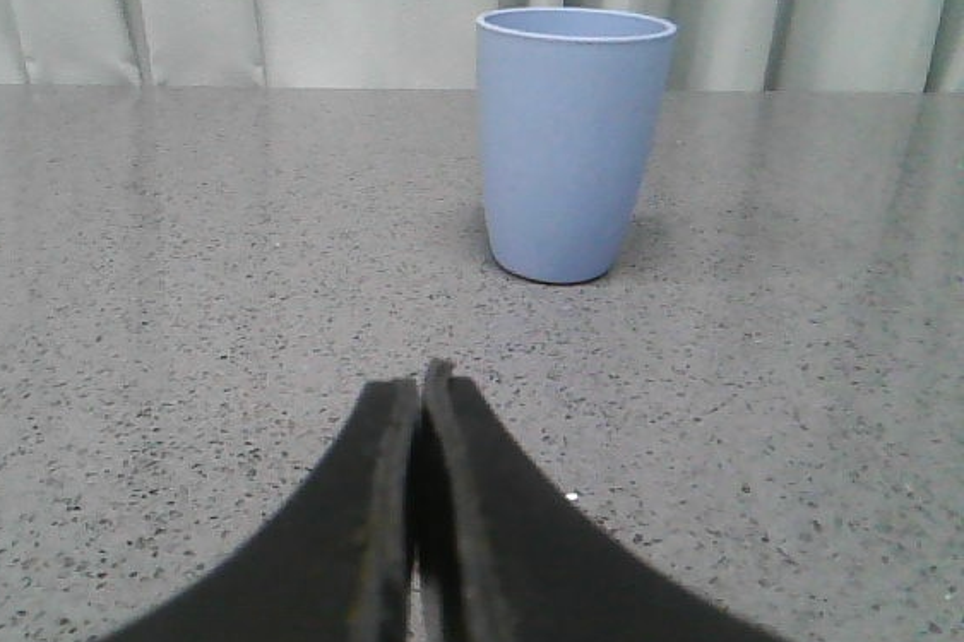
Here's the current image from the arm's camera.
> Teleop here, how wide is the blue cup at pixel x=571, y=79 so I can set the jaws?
2.7 in
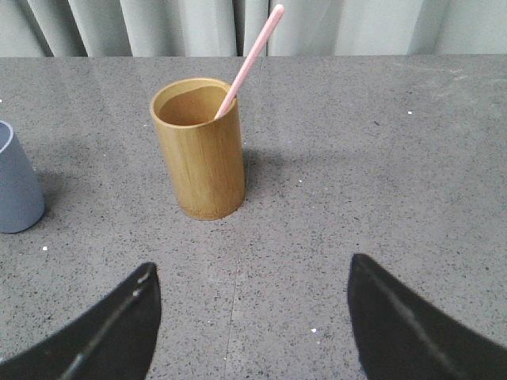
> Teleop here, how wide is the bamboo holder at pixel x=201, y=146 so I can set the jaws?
3.0 in
